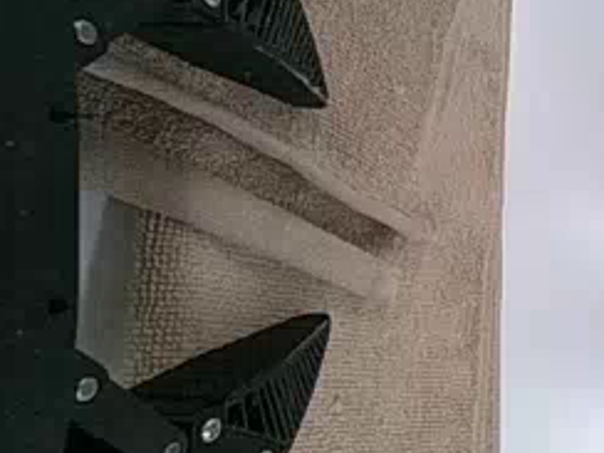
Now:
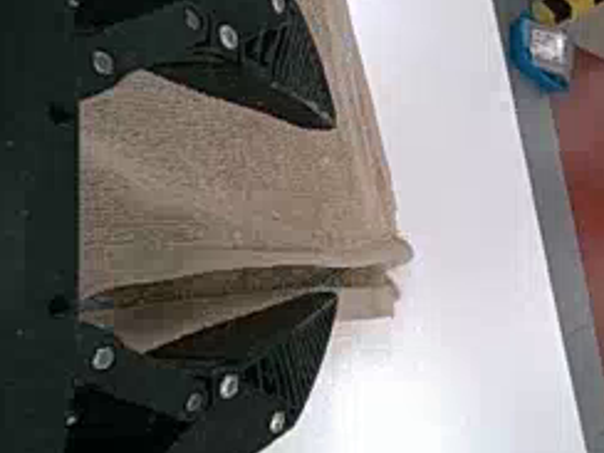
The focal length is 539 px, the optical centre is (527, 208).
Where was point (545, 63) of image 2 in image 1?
out of view
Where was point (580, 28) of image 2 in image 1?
out of view
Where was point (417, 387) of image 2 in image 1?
out of view
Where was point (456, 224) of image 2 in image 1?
out of view
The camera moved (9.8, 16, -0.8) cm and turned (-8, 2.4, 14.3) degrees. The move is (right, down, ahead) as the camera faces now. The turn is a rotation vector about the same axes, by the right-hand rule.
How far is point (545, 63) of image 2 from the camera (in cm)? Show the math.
Same point in image 1: out of view, so can't triangulate
Depth by eye ≈ 207.3 cm
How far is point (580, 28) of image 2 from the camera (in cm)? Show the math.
Same point in image 1: out of view, so can't triangulate
Depth by eye ≈ 237.8 cm
